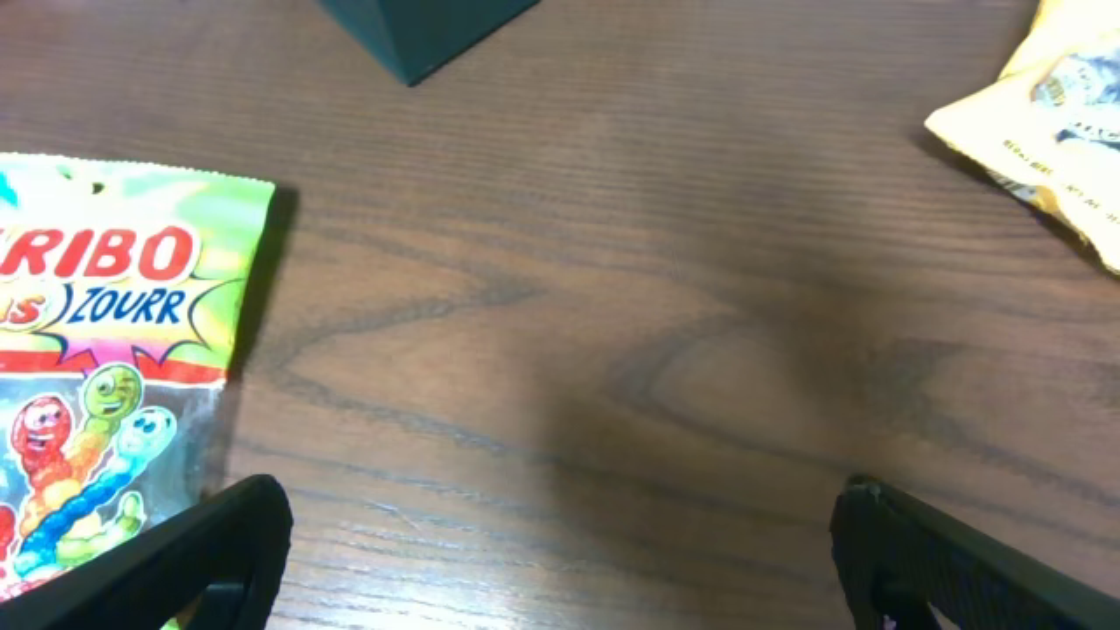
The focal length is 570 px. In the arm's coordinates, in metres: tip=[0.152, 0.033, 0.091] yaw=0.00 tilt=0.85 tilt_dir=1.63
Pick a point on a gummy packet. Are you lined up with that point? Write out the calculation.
Gummy packet: pixel (130, 237)
Where the gripper would land if lowered vertically: (574, 543)
Offset right in the picture ≈ -0.166 m
Offset up in the picture ≈ 0.104 m
Picture right, in the arm's axes = (cos(yaw), sin(yaw)) = (cos(0.00), sin(0.00)) = (1.000, 0.000)
Picture up, in the arm's axes = (-sin(yaw), cos(yaw)) = (0.000, 1.000)
Move = offset right × picture right + offset up × picture up = -0.166 × (1.000, 0.000) + 0.104 × (0.000, 1.000) = (-0.166, 0.104) m
Goal = tip + move = (0.152, 0.033) + (-0.166, 0.104) = (-0.014, 0.137) m
Length of the move = √((-0.166)² + 0.104²) = 0.196 m
Lined up (within 0.02 m)? 0.196 ≥ 0.02, so no
